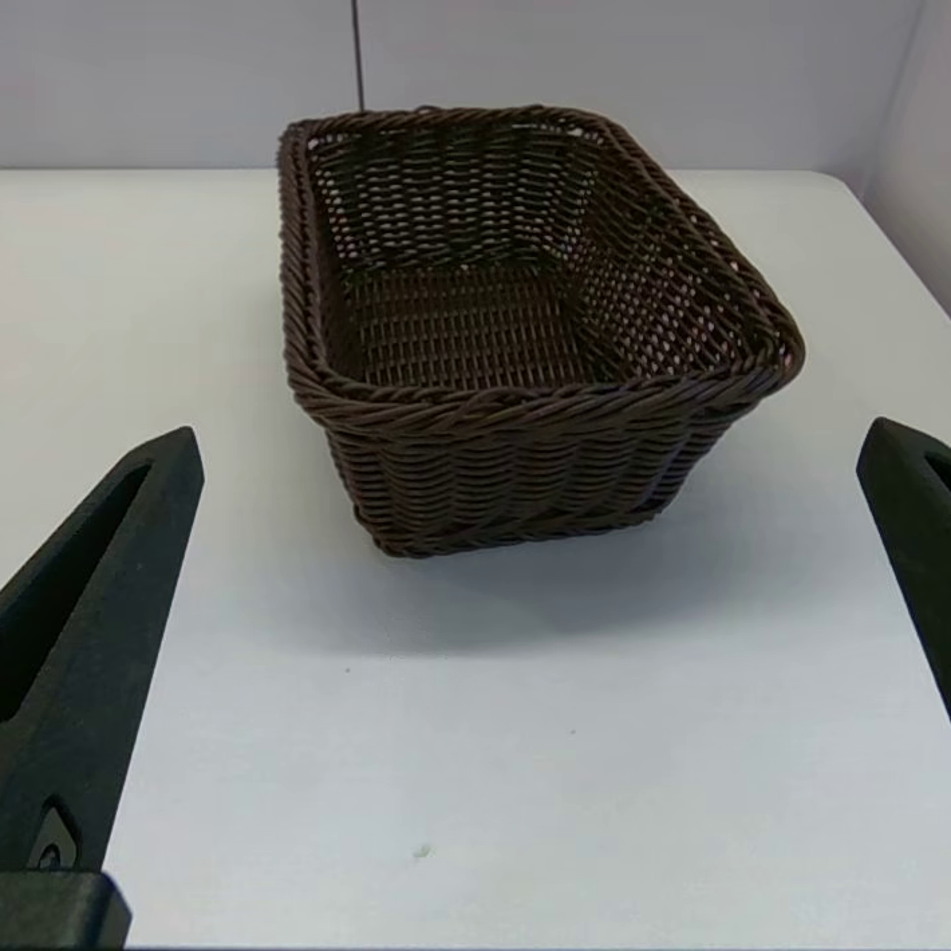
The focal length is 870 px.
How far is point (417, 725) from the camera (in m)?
0.301
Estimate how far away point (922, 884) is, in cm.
25.5
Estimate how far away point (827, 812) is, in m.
0.273
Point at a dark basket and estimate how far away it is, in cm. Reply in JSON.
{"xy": [539, 330], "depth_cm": 48.8}
